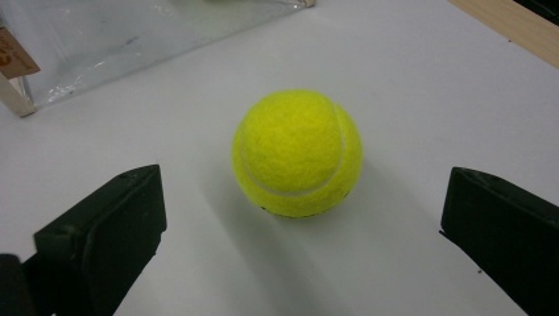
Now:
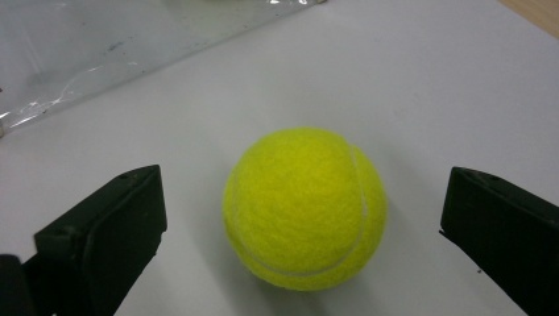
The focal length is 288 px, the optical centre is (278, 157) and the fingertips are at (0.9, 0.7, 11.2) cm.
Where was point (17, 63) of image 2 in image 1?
[45, 53]
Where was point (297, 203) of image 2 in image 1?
[292, 134]
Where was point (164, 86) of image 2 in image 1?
[174, 73]
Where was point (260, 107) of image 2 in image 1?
[258, 89]
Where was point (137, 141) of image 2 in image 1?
[152, 117]
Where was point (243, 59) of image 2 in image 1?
[243, 52]
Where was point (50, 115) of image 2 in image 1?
[76, 95]
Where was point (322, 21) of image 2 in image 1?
[311, 22]
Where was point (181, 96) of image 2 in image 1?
[189, 81]
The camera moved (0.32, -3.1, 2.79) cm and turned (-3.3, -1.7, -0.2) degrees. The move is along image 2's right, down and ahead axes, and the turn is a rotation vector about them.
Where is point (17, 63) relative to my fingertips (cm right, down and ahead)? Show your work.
In image 1: (45, 53)
Lens distortion: small
With the camera's turn undone = (45, 53) rotated by (3.3, 1.7, 0.2) degrees = (54, 36)
Shift in x = 54 − 17 = 37 px
Pixels from centre = 54 − 278 = -224 px
Depth = (focal length × move right − pixels from centre × move ahead) ÷ shift = (288 × 0.32 − (-224) × 2.79) ÷ 37 = (92.16 − (-624.96)) ÷ 37 = 717.12 ÷ 37 = 19.4 cm
Right of the camera ≈ -17.8 cm
Down from the camera ≈ -6.4 cm
From the fingertips = (right, down, depth) − fingertips = (-17.8, -6.4, 19.4) − (0.9, 0.7, 11.2) = (-18.7, -7.1, 8.2) cm
Between the fingers? no
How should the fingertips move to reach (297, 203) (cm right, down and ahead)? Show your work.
In image 1: (292, 134)
Lens distortion: small
With the camera's turn undone = (292, 134) rotated by (3.3, 1.7, 0.2) degrees = (301, 117)
Shift in y = 117 − 203 = -86 px
Pixels from centre = 117 − 157 = -40 px
Depth = (focal length × move down − pixels from centre × move ahead) ÷ shift = (288 × (-3.1) − (-40) × 2.79) ÷ (-86) = (-892.8 − (-111.6)) ÷ (-86) = -781.2 ÷ (-86) = 9.1 cm
Right of the camera = (x − centre x) × depth ÷ focal length = (297 − 278) × 9.1 ÷ 288 = 0.6 cm
Down from the camera = (y − centre y) × depth ÷ focal length = (203 − 157) × 9.1 ÷ 288 = 1.5 cm
From the fingertips = (right, down, depth) − fingertips = (0.6, 1.5, 9.1) − (0.9, 0.7, 11.2) = (-0.3, 0.8, -2.1) cm
Between the fingers? yes
